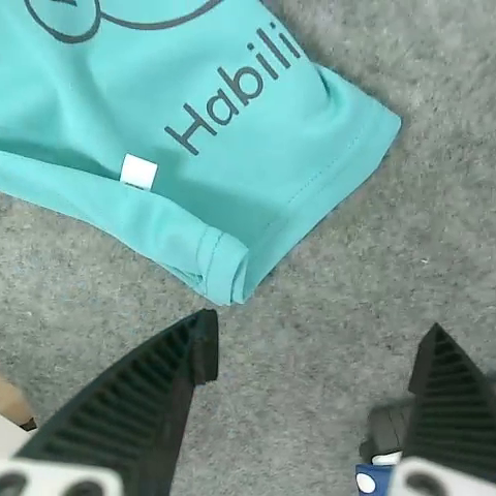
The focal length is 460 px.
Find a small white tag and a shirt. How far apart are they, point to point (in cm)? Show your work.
Small white tag: pixel (137, 171), depth: about 19.9 cm
Shirt: pixel (64, 115), depth: about 19.7 cm
Difference across the image: about 3.8 cm
Depth difference = 19.9 - 19.7 = 0.2 cm
Straight-line distance = sqrt(difference across the image^2 + depth difference^2) = sqrt(3.8^2 + 0.2^2) = 3.8 cm
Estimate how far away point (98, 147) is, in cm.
20.2
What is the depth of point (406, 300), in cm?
25.2
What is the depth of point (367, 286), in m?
0.248
